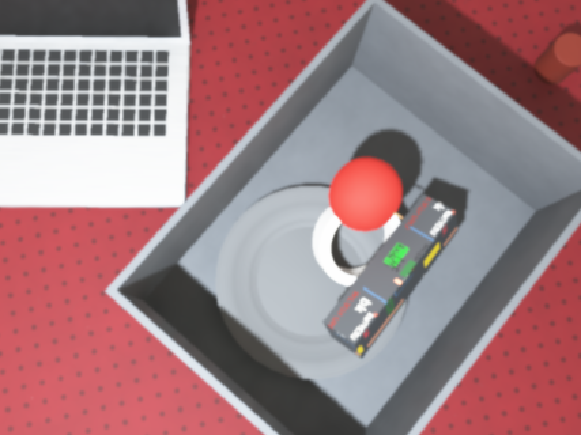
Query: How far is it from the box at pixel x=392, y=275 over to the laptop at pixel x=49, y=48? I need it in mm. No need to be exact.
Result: 499
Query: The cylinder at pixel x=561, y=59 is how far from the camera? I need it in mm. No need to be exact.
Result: 828
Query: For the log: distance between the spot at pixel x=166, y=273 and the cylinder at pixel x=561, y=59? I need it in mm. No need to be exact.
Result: 526
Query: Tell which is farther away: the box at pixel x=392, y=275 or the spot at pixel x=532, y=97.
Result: spot at pixel x=532, y=97
